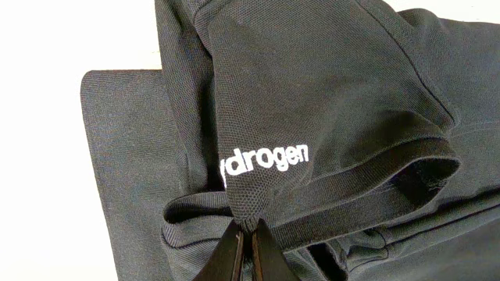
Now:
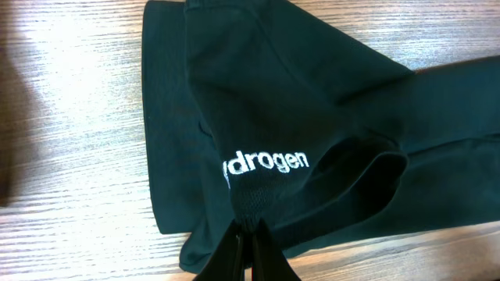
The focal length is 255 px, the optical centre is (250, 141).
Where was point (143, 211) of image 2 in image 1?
out of view
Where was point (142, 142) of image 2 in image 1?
[105, 233]
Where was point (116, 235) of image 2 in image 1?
out of view
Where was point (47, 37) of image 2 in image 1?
out of view
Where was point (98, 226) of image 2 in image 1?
out of view
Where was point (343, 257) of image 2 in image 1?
out of view
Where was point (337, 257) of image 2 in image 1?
out of view
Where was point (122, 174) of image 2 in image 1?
[86, 270]
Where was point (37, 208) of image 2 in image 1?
out of view
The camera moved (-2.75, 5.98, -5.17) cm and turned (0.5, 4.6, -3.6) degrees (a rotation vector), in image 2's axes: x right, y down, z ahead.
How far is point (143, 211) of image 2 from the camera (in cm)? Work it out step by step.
Same point in image 1: out of view, so can't triangulate
Depth by eye ≈ 24.1 cm
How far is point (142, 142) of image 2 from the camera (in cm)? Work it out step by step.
Same point in image 1: (105, 233)
Lens distortion: small
Without the rotation = (105, 233) rotated by (-0.5, -4.6, 3.6) degrees = (70, 230)
Disparity in y = 230 − 142 = 88 px
Pixels from centre = 230 − 141 = 89 px
Depth = (focal length × move down − pixels from centre × move ahead) ÷ disparity = (255 × 5.98 − 89 × (-5.17)) ÷ 88 = (1524.9 − (-460.13)) ÷ 88 = 1985.03 ÷ 88 = 22.6 cm
